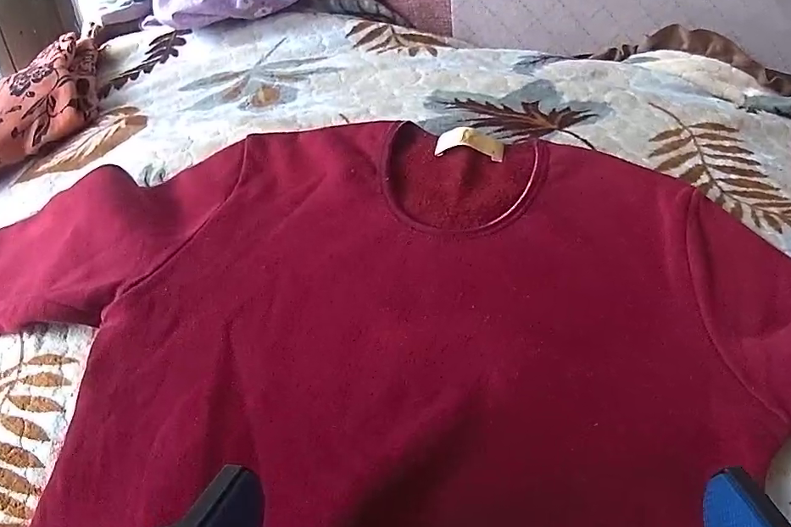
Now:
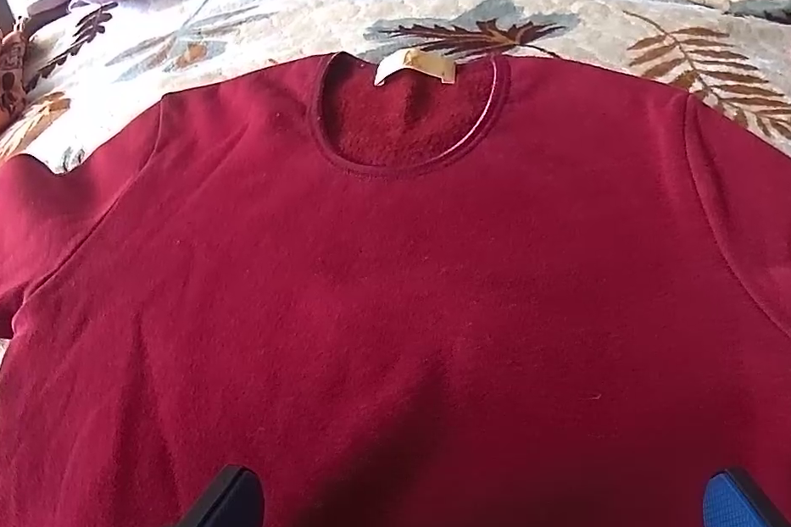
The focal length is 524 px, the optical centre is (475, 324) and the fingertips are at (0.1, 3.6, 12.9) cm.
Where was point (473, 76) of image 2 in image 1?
[517, 157]
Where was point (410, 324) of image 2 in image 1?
[458, 357]
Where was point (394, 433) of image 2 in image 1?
[438, 444]
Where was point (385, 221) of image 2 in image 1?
[441, 273]
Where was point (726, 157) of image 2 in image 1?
[719, 245]
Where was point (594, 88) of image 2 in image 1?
[617, 178]
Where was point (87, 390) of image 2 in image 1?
[178, 380]
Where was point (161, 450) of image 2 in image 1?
[246, 436]
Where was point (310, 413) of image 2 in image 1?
[374, 420]
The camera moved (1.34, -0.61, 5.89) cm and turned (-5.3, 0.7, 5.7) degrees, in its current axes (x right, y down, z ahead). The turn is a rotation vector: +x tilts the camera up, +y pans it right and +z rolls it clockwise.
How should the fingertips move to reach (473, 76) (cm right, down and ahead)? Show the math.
Match in image 1: (517, 157)
Lens distortion: too large to triangulate
Depth by eye ~ 27.9 cm
Right of the camera ~ -0.1 cm
Down from the camera ~ -14.3 cm
From the fingertips = (right, down, depth) - fingertips = (-0.1, -14.3, 27.9) - (0.1, 3.6, 12.9) = (-0.2, -17.9, 15.0) cm
Would the fingertips close on that exact spot? no
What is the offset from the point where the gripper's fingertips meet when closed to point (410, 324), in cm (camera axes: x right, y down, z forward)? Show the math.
Match in image 1: (458, 357)
Lens distortion: small
With the camera's turn undone = (458, 357) rotated by (5.3, -0.7, -5.7) degrees = (453, 310)
Disparity in x = 453 - 410 = 43 px
Pixels from centre = 453 - 475 = -22 px
Depth = (focal length * move right - pixels from centre * move ahead) / disparity = (524 * 1.34 - (-22) * 5.89) / 43 = (702.16 - (-129.58)) / 43 = 831.74 / 43 = 19.3 cm
Right of the camera = (x - centre x) * depth / focal length = (410 - 475) * 19.3 / 524 = -2.4 cm
Down from the camera = (y - centre y) * depth / focal length = (324 - 324) * 19.3 / 524 = 0.0 cm
From the fingertips = (right, down, depth) - fingertips = (-2.4, 0.0, 19.3) - (0.1, 3.6, 12.9) = (-2.5, -3.6, 6.4) cm
Would the fingertips close on that exact spot? no
